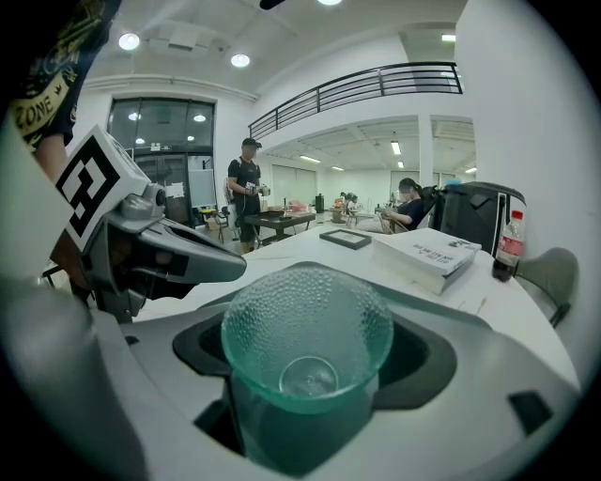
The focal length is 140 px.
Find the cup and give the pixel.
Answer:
[306, 339]

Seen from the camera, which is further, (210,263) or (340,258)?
(340,258)

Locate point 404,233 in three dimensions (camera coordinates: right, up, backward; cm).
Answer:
(28.5, 1.4, -35.7)

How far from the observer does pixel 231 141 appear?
4.122 meters

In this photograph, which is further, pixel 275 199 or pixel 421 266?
pixel 275 199

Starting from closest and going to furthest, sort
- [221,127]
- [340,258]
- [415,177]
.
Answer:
[340,258]
[221,127]
[415,177]

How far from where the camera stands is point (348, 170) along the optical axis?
566.0 centimetres

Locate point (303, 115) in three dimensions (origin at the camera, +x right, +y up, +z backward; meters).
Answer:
(-0.011, 3.277, -3.081)

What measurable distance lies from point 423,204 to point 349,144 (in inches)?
133.37

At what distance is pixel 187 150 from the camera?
3335 millimetres

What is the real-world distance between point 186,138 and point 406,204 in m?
5.948

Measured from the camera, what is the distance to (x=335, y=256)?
0.350m

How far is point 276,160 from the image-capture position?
548.0 centimetres

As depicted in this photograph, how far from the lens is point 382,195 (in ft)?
17.331

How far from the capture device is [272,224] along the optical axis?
1.304 m

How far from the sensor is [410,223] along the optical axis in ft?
4.040

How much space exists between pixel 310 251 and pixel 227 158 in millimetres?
5446

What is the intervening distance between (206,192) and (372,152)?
578.6 centimetres
